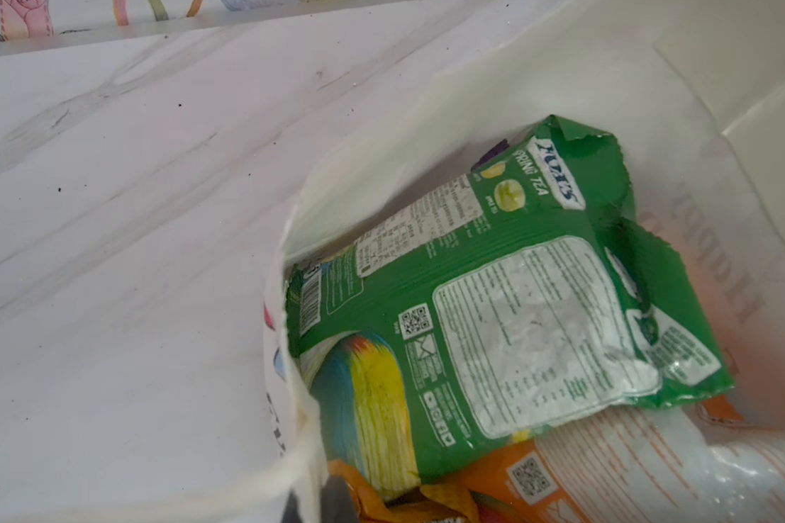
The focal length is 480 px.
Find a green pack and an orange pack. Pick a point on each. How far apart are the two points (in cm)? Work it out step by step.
Green pack: at (505, 312), depth ~ 16.8 cm
Orange pack: at (651, 516), depth ~ 14.3 cm
Gap across the image ~ 6.4 cm
Depth gap = 16.8 - 14.3 = 2.5 cm
Distance = sqrt(gap across the image**2 + depth gap**2) = sqrt(6.4**2 + 2.5**2) = 6.9 cm
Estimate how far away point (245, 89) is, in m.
0.450
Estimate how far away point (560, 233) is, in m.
0.178
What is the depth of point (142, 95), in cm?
43.9
